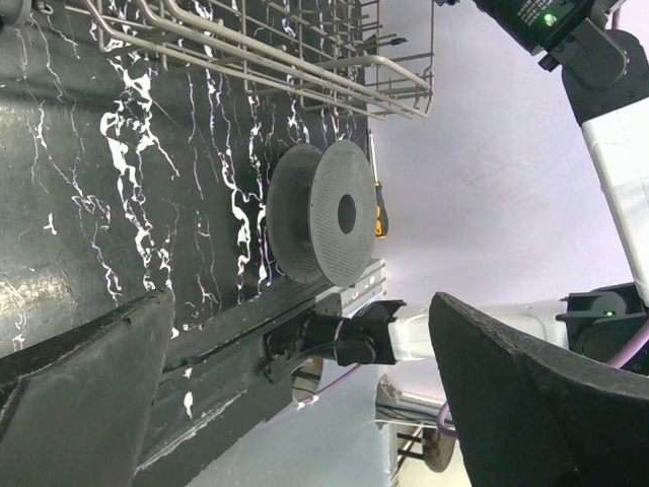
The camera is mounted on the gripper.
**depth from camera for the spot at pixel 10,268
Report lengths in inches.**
Roughly 11.7 in from the viewpoint.

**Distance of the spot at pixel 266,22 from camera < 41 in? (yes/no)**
Yes

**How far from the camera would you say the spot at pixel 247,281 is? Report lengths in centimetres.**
The depth is 52.8 cm.

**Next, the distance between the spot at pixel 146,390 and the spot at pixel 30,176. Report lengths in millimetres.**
About 263 mm, straight-line.

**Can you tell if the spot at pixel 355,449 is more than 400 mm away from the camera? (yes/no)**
Yes

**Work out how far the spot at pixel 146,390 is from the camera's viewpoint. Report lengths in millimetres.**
Somewhere near 123 mm.

